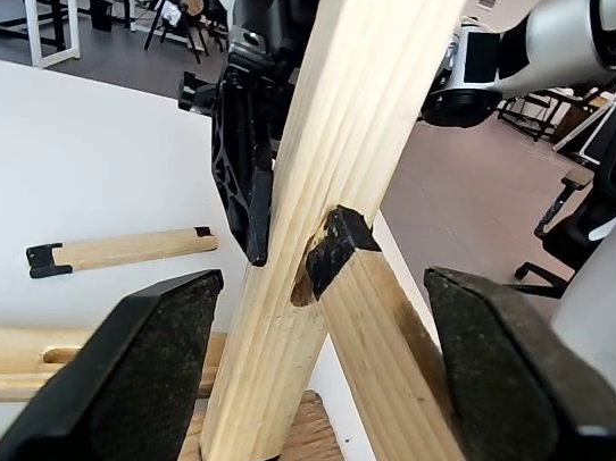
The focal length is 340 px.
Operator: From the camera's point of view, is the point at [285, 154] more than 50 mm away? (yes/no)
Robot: yes
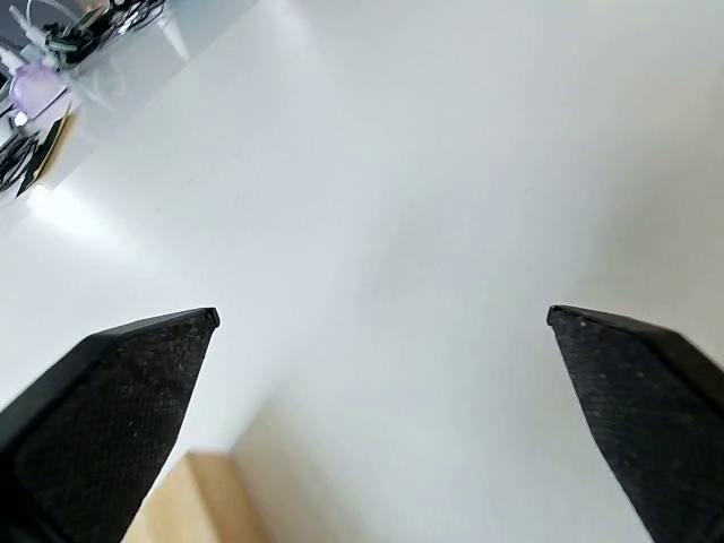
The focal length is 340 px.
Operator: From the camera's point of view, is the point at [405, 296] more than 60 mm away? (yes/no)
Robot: yes
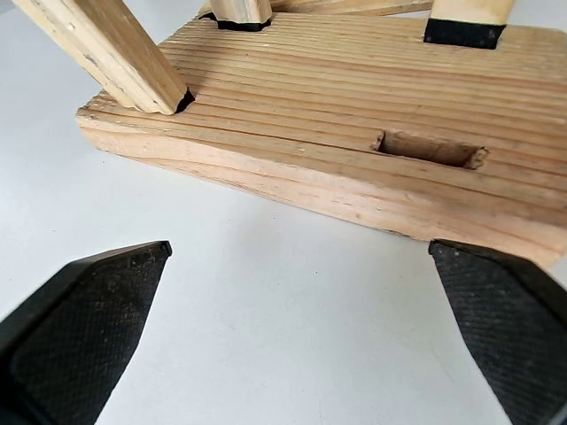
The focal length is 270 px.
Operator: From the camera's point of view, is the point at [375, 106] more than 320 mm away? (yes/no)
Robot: no
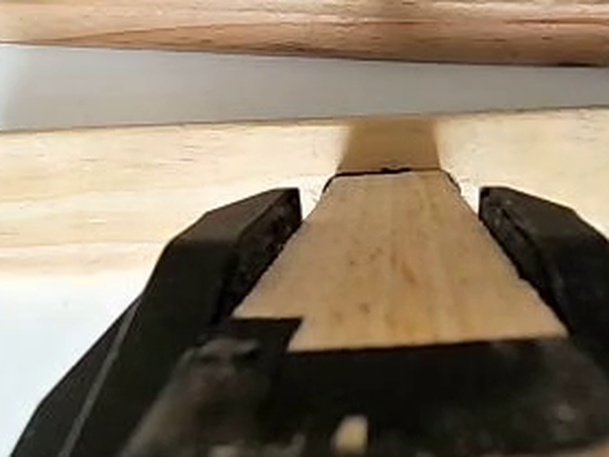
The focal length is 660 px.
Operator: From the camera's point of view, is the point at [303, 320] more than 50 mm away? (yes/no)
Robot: yes
